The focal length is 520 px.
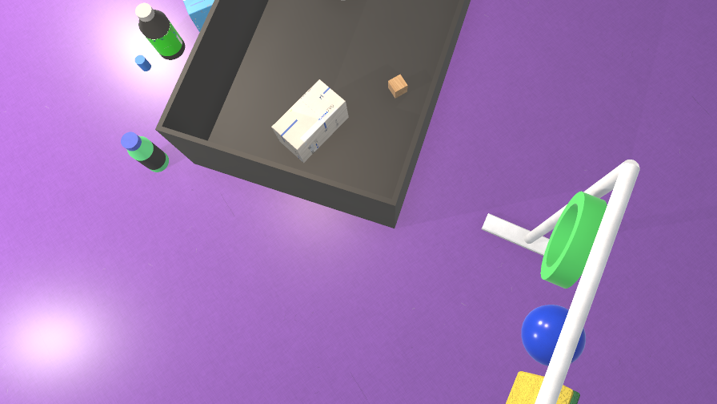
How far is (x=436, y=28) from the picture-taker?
1028 mm

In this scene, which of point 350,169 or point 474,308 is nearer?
point 474,308

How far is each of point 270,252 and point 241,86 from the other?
0.337m

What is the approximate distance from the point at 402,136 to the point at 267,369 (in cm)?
48.0

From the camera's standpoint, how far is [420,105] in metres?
0.989

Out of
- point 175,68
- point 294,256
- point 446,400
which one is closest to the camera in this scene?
point 446,400

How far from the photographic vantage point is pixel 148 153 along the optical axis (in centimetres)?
91.8

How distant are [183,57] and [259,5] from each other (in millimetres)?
185

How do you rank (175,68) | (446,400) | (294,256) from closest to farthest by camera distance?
(446,400) → (294,256) → (175,68)

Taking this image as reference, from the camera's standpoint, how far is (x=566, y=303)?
886 millimetres

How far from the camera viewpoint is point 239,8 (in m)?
0.957

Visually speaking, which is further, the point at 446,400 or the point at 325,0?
the point at 325,0

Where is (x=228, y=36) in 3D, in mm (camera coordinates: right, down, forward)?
(-237, -301, 949)

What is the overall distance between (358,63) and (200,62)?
302 mm

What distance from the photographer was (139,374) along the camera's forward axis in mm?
900

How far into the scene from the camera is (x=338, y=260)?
0.928m

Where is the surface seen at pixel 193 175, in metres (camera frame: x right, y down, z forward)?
(-0.312, -0.049, 0.985)

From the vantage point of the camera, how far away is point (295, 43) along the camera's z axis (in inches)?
40.87

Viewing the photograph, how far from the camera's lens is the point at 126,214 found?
3.195ft

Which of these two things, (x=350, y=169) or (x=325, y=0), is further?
(x=325, y=0)

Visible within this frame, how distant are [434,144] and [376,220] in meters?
0.184

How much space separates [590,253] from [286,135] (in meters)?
0.564

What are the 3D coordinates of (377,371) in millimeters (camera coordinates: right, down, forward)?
(32, 285, 877)
